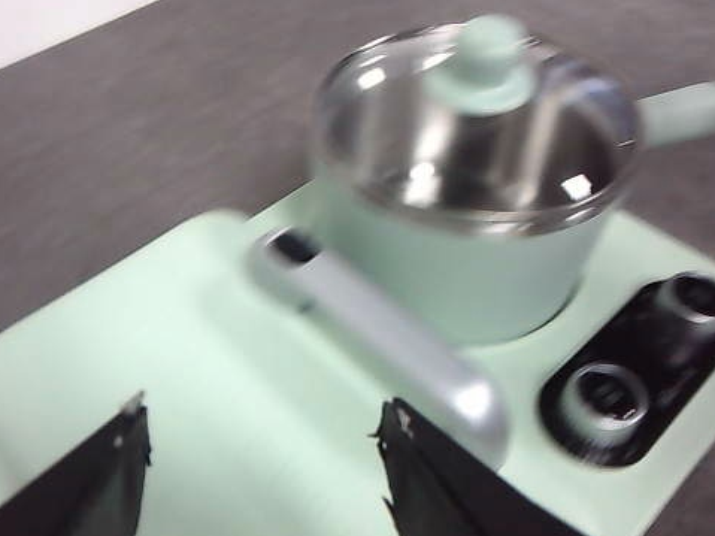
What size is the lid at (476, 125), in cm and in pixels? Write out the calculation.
True span ≈ 15.7 cm
Edge pixels: (317, 125), (638, 125)
Apparent span = 638 - 317 = 321 px
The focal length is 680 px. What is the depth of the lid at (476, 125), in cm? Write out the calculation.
Depth = focal length * true span / apparent span = 680 * 15.7 / 321 = 33.3 cm
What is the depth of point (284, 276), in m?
0.304
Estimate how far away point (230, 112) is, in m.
0.601
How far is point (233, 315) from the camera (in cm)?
33.1
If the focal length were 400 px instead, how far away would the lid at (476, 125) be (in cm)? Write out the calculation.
Depth = focal length * true span / apparent span = 400 * 15.7 / 321 = 19.6 cm
